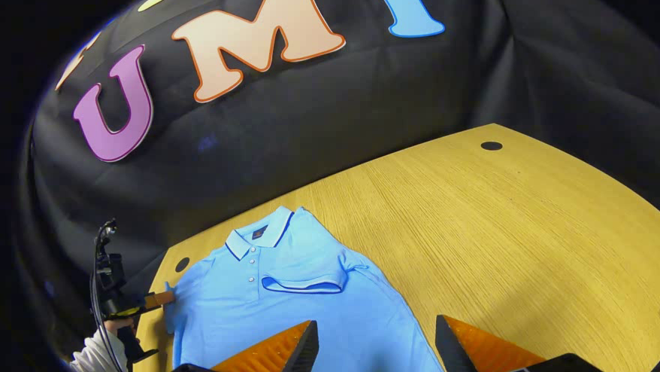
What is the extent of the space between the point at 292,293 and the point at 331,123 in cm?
42.6

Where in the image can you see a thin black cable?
(94,297)

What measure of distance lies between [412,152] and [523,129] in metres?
0.415

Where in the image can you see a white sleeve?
[96, 366]

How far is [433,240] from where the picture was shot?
29.6 cm

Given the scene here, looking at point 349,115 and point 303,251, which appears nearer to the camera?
point 303,251

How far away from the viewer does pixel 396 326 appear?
205mm

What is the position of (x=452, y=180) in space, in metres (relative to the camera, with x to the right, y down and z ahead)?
(0.225, -0.018, 0.404)

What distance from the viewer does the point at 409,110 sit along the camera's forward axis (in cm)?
57.1

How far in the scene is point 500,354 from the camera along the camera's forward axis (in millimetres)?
61

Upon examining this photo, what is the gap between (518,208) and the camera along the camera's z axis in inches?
10.93

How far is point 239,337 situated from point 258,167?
0.428m

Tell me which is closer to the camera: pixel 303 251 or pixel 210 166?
pixel 303 251

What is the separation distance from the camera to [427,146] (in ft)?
1.906

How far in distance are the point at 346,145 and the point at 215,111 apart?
0.336 m

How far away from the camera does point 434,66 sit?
0.523m

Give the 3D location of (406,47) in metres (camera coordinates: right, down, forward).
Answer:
(0.166, -0.407, 0.495)

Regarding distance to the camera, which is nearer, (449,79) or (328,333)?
(328,333)

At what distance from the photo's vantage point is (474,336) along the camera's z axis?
0.083 metres
